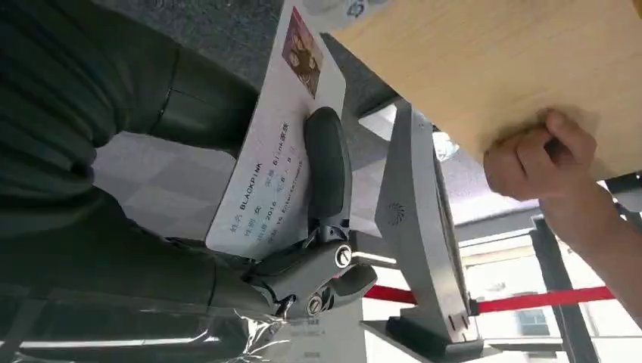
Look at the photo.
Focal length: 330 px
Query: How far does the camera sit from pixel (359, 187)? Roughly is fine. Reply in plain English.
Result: Its depth is about 240 cm.
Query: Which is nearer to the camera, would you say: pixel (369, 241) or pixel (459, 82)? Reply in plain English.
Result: Pixel (459, 82) is closest.
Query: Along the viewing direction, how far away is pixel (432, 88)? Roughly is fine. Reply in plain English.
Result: 28 cm or so.
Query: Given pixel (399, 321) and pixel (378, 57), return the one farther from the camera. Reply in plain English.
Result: Looks like pixel (399, 321).
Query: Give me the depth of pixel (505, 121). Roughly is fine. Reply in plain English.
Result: Somewhere near 33 cm.
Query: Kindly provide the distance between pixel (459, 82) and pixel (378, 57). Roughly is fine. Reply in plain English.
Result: 8 cm or so.
